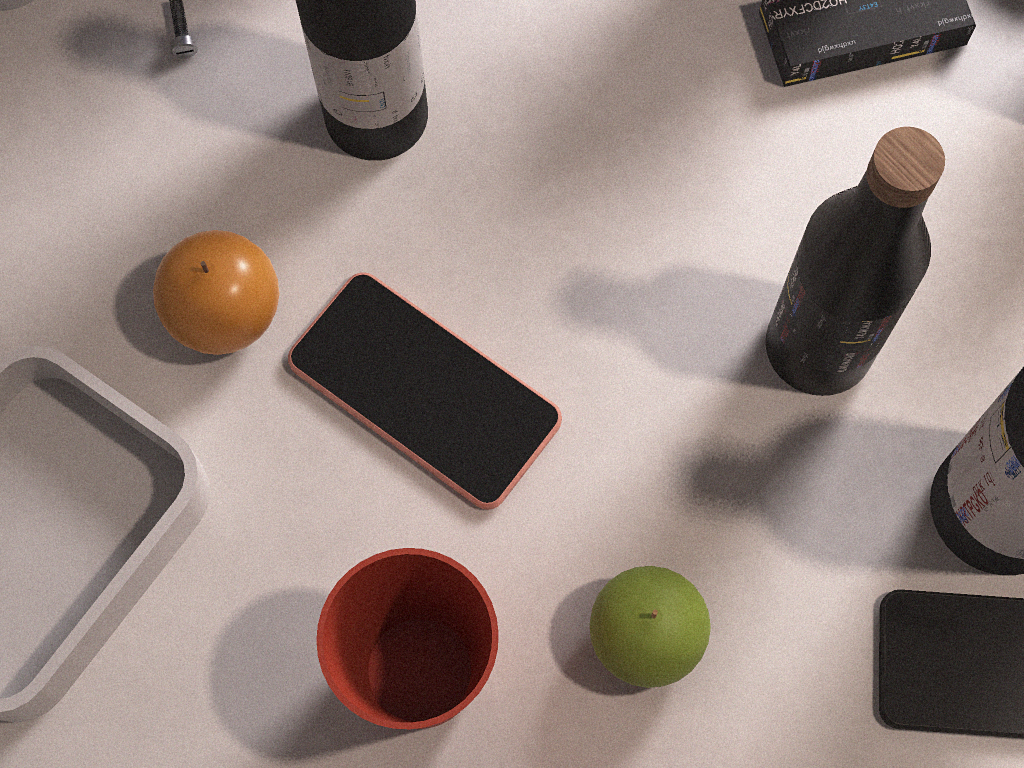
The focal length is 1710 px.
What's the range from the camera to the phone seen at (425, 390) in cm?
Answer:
The camera is 92.6 cm from the phone seen at (425, 390).
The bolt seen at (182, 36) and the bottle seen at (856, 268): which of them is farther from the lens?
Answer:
The bolt.
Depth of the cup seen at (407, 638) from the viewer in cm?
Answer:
Maybe 88.7 cm.
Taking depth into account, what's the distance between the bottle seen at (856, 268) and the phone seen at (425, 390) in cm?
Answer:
It's about 25.5 cm.
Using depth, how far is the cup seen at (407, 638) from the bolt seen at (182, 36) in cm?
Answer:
roughly 37.3 cm
